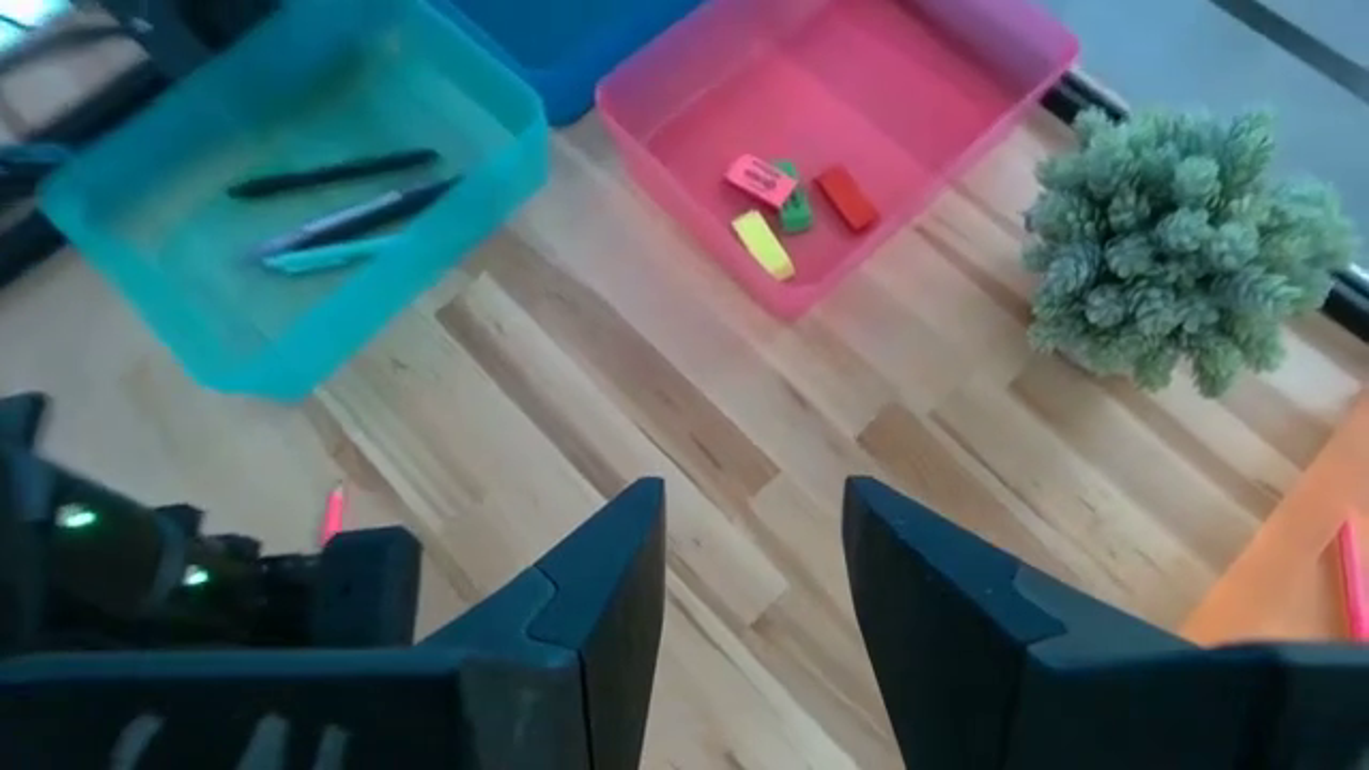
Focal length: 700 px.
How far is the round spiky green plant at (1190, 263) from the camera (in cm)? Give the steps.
True size ≈ 12.2 cm
Edges: (1190, 114), (1190, 362)
Apparent size = 362 - 114 = 248 px
Distance from the camera = focal length · true size / apparent size = 700 · 12.2 / 248 = 34.4 cm
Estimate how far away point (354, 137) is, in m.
0.49
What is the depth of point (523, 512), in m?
0.42
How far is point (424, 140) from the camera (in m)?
0.49
